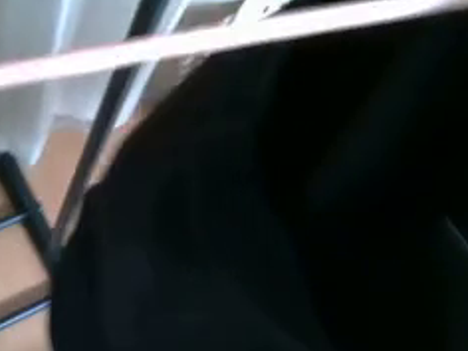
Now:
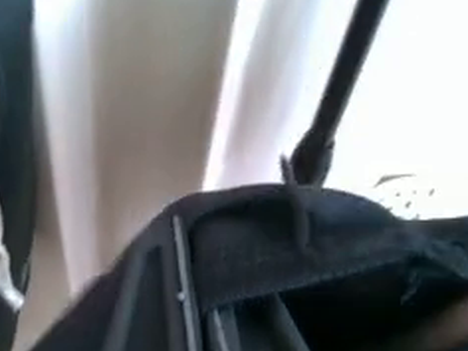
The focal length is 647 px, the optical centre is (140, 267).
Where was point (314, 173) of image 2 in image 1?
out of view
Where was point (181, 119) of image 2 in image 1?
out of view
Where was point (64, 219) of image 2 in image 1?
out of view
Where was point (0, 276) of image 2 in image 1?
out of view
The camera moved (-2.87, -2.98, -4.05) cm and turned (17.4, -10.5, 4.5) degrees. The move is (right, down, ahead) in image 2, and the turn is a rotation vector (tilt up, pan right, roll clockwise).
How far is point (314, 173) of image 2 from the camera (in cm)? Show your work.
Same point in image 1: out of view, so can't triangulate
Depth ≈ 49.5 cm
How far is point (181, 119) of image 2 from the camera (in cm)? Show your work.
Same point in image 1: out of view, so can't triangulate
Depth ≈ 68.0 cm
